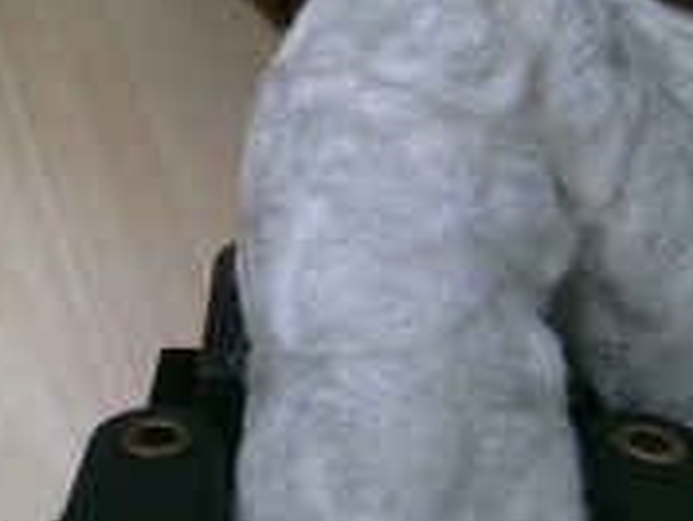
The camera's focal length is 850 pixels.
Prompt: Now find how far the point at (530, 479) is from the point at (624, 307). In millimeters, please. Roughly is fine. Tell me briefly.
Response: I get 26 millimeters.

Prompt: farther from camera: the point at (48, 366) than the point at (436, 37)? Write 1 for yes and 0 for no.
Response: 1

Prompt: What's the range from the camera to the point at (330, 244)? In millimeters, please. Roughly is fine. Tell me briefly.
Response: Its depth is about 70 millimeters.

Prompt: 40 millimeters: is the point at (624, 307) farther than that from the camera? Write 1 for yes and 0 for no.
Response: 1

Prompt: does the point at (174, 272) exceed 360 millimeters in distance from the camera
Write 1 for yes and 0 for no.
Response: 0

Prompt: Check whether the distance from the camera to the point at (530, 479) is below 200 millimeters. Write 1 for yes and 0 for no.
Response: 1

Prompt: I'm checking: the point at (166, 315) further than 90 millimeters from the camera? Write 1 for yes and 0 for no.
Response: 1

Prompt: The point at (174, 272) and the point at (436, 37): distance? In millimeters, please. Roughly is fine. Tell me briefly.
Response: Roughly 86 millimeters in a straight line.

